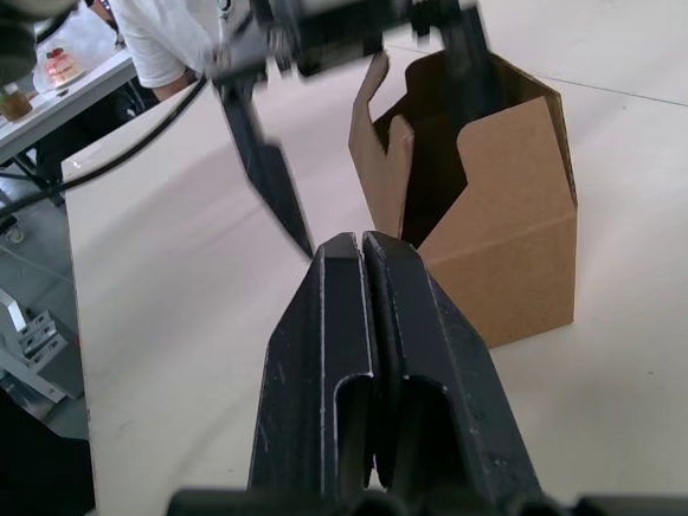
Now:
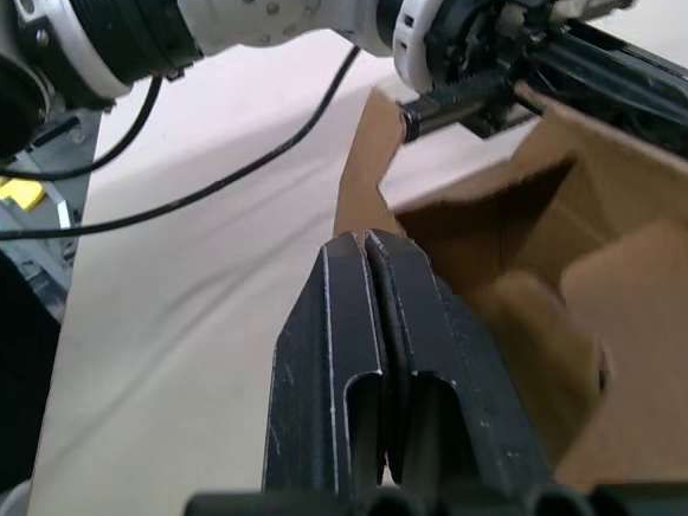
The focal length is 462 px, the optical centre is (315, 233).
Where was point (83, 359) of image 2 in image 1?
[107, 387]
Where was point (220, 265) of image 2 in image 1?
[209, 280]
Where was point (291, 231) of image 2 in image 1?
[262, 238]
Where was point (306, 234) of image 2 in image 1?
[274, 237]
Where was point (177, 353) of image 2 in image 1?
[191, 354]
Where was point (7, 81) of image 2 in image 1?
moved
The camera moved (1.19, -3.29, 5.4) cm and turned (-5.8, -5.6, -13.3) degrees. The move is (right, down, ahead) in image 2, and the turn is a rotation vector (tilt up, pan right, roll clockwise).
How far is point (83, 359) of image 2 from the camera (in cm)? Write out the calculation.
Match in image 1: (107, 387)
Lens distortion: small
Corrected for the turn = (107, 387) rotated by (5.8, 5.6, 13.3) degrees = (140, 289)
Disparity in y = 289 - 359 = -70 px
Pixels from centre = 289 - 233 = 56 px
Depth = (focal length · move down - pixels from centre · move ahead) / disparity = (462 · (-3.29) - 56 · 5.4) / (-70) = (-1519.98 - 302.4) / (-70) = -1822.38 / (-70) = 26.0 cm
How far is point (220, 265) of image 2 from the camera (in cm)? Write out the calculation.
Match in image 1: (209, 280)
Lens distortion: small
Corrected for the turn = (209, 280) rotated by (5.8, 5.6, 13.3) degrees = (253, 213)
Disparity in y = 213 - 265 = -52 px
Pixels from centre = 213 - 233 = -20 px
Depth = (focal length · move down - pixels from centre · move ahead) / disparity = (462 · (-3.29) - (-20) · 5.4) / (-52) = (-1519.98 - (-108)) / (-52) = -1411.98 / (-52) = 27.2 cm
